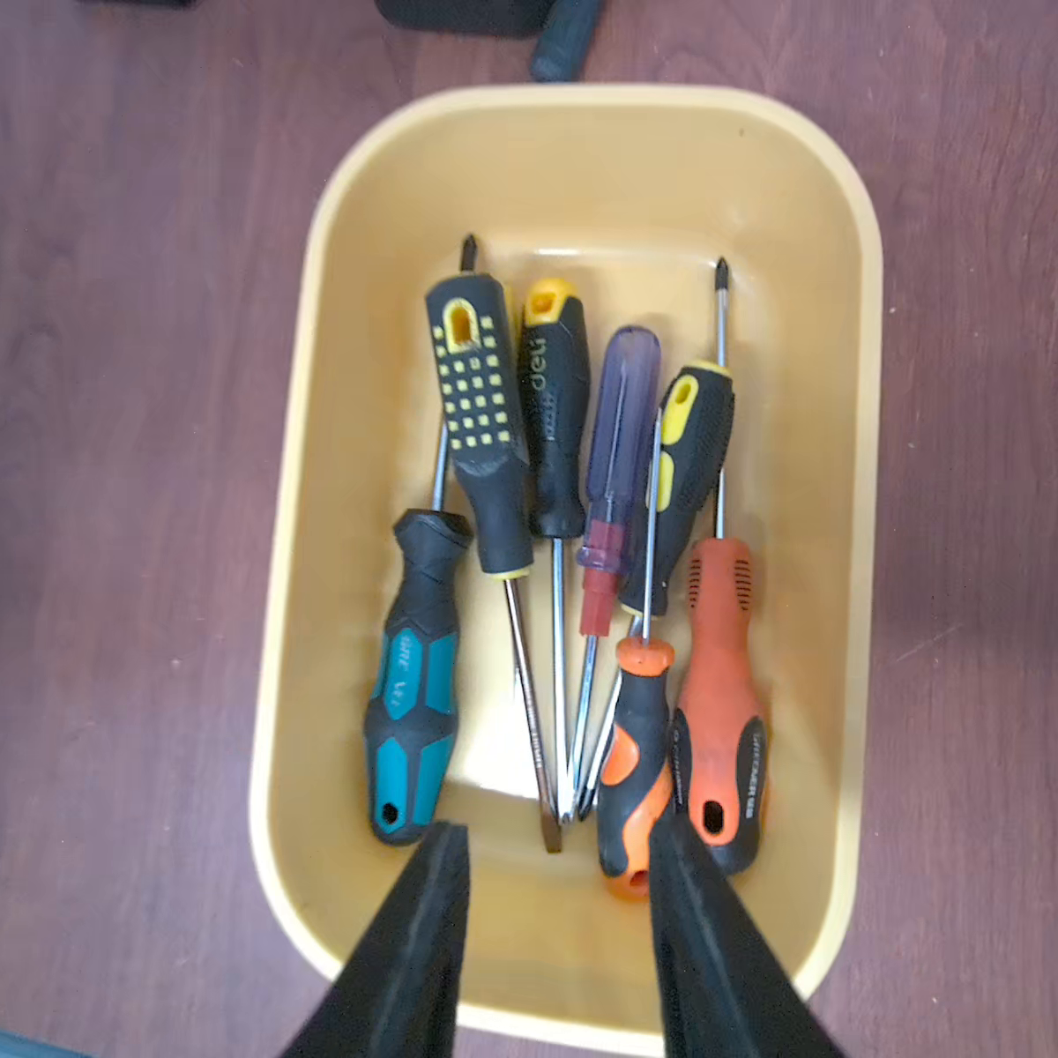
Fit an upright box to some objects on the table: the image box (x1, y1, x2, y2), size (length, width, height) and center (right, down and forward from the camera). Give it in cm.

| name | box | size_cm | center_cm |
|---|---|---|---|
| black plastic object | [427, 273, 533, 577] | [8.7, 2.5, 5.4] | [-1.1, -2.9, 20.9] |

